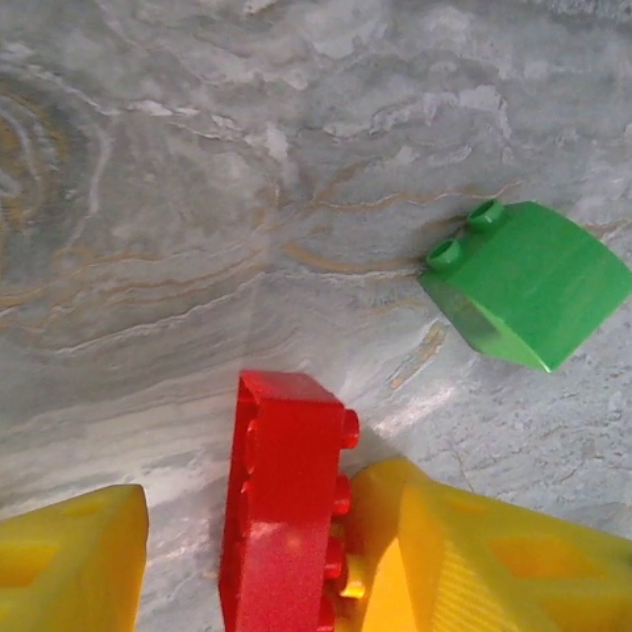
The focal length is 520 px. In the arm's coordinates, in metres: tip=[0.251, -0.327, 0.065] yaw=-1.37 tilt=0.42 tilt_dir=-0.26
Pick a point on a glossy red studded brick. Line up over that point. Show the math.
Glossy red studded brick: pixel (283, 500)
Spot straight below the gripper: (254, 474)
Offset right in the picture ~ 0.007 m
Offset up in the picture ~ -0.007 m
Picture right, in the arm's axes = (cos(yaw), sin(yaw)) = (cos(-1.37), sin(-1.37)) = (0.199, -0.980)
Picture up, in the arm's axes = (-sin(yaw), cos(yaw)) = (0.980, 0.199)
Move = offset right * picture right + offset up * picture up = 0.007 * (0.199, -0.980) + (-0.007) * (0.980, 0.199) = (-0.005, -0.008) m
New position = tip + move = (0.251, -0.327) + (-0.005, -0.008) = (0.246, -0.335) m
Distance to move = sqrt((-0.005)**2 + (-0.008)**2) = 0.009 m
Lined up to begin with (within 0.02 m)? 0.009 < 0.02, so yes
